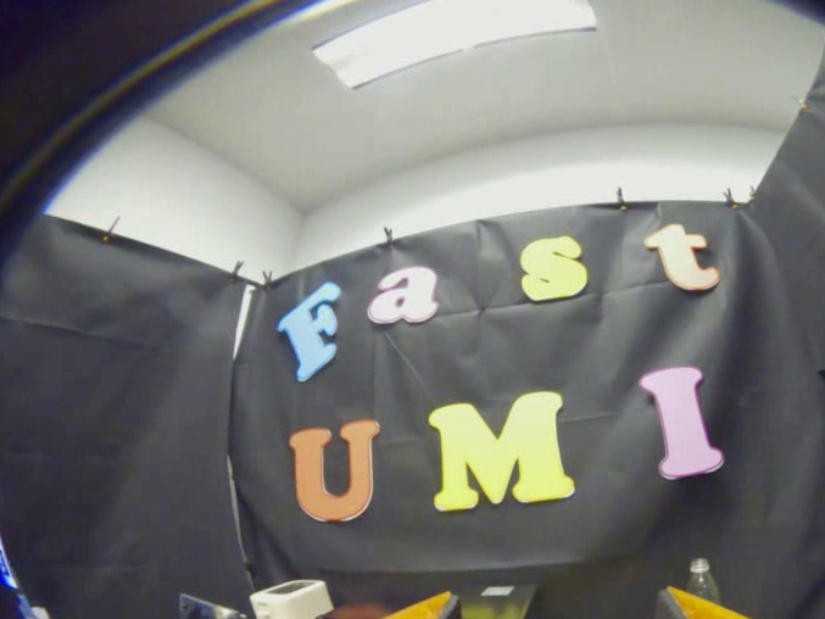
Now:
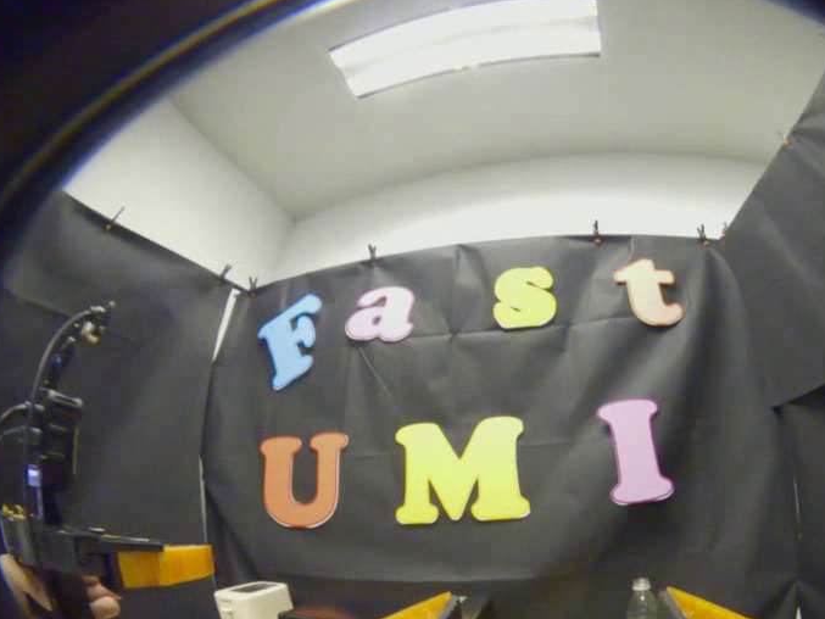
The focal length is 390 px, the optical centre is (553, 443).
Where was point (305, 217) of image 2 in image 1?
[315, 209]
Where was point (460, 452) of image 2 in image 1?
[497, 432]
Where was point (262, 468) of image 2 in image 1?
[293, 462]
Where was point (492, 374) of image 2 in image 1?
[526, 349]
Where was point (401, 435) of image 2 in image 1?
[434, 418]
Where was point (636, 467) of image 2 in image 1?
[684, 438]
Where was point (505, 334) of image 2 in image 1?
[535, 306]
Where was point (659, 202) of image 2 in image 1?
[679, 169]
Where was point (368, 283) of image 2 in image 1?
[388, 266]
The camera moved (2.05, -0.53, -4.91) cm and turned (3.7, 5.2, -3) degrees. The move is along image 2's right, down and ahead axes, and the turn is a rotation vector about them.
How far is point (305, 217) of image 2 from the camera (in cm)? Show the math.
Match in image 1: (315, 209)
Lens distortion: too large to triangulate
Depth ~ 156.0 cm
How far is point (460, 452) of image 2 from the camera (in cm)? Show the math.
Match in image 1: (497, 432)
Lens distortion: small
Without the rotation = (497, 432) rotated by (-3.7, -5.2, 3) degrees = (460, 453)
Disparity in y = 453 - 452 = 1 px, too small to triangulate
Depth ~ 96.8 cm
